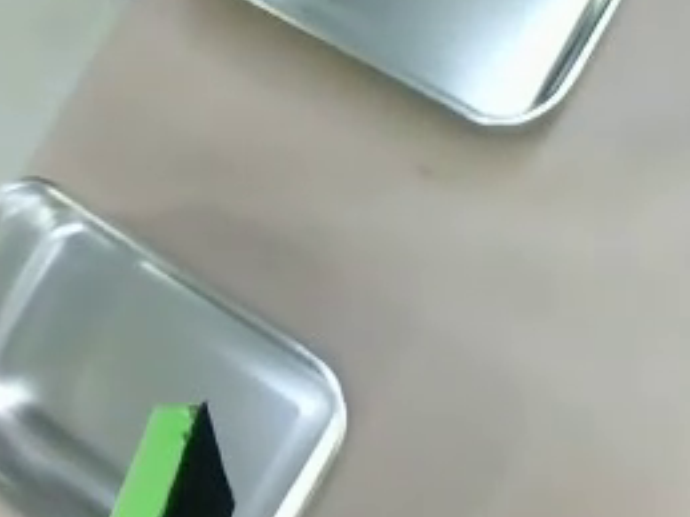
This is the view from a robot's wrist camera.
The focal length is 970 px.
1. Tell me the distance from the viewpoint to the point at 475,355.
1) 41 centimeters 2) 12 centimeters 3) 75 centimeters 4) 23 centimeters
1) 41 centimeters
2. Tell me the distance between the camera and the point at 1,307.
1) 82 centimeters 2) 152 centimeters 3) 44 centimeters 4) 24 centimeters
3) 44 centimeters
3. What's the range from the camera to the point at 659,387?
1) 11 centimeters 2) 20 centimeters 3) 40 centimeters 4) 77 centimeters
3) 40 centimeters
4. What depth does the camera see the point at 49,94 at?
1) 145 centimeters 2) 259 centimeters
1) 145 centimeters
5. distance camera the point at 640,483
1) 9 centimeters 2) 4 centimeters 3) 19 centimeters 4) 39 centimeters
4) 39 centimeters
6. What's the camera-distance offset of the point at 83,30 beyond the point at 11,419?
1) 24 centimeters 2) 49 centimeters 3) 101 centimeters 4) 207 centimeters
3) 101 centimeters
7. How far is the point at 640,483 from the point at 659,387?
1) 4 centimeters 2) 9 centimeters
1) 4 centimeters
